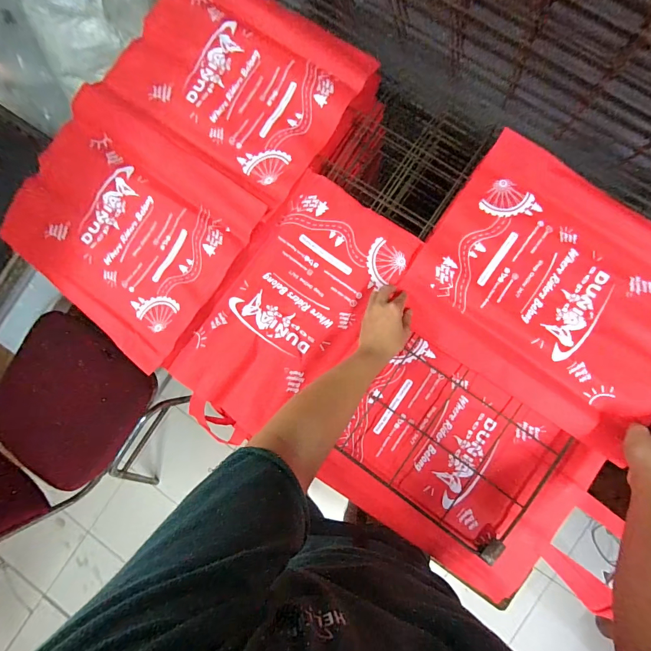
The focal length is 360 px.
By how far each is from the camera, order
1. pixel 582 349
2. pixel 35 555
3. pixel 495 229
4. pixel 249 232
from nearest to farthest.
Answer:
pixel 582 349, pixel 495 229, pixel 249 232, pixel 35 555

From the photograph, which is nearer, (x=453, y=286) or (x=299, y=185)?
(x=453, y=286)

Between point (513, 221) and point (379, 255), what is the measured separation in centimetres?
23.3

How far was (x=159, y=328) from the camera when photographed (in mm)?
672

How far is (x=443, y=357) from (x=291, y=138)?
481 millimetres

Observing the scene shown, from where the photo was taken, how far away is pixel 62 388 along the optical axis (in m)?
1.04

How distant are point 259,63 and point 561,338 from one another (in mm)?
724

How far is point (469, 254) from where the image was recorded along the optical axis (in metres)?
0.60

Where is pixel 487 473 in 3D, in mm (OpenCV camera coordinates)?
(276, 251, 567)

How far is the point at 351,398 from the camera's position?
443 mm

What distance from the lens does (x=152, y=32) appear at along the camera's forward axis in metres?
0.74

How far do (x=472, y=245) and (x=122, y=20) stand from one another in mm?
1086

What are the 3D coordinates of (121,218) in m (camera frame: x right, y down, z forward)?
(-0.375, -0.196, 0.706)

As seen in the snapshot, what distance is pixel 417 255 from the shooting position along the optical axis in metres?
0.61

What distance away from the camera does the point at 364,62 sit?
2.209 ft

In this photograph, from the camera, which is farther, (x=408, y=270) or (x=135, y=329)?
(x=135, y=329)

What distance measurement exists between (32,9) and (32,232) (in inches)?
26.47

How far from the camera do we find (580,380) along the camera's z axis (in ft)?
1.75

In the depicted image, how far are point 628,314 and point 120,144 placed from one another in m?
0.94

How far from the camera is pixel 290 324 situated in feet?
2.10

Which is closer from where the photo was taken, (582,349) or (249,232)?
(582,349)

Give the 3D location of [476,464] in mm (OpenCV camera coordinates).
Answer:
(258, 237, 573)

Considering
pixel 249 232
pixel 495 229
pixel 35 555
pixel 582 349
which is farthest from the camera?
pixel 35 555
